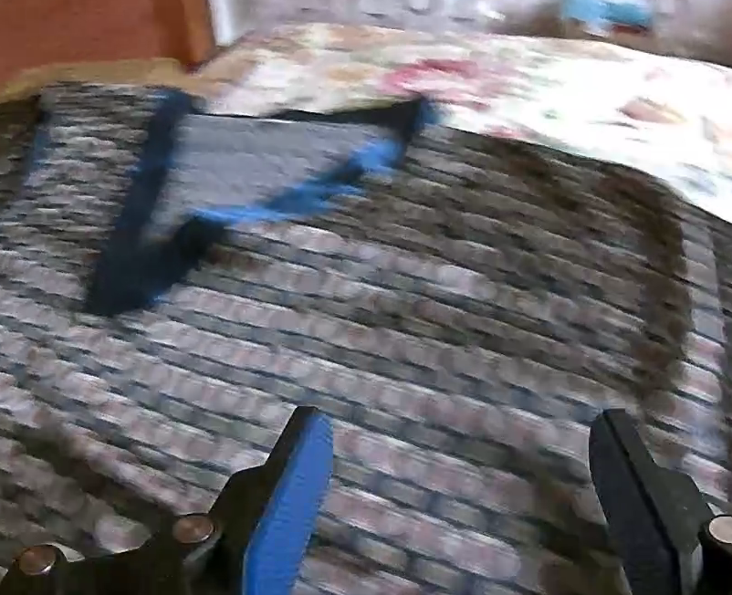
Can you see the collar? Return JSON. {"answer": true}
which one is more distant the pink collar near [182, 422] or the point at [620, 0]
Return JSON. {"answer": null}
